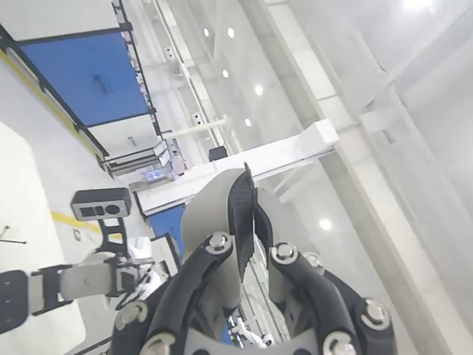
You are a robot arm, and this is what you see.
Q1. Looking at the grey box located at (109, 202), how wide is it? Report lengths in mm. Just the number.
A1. 42

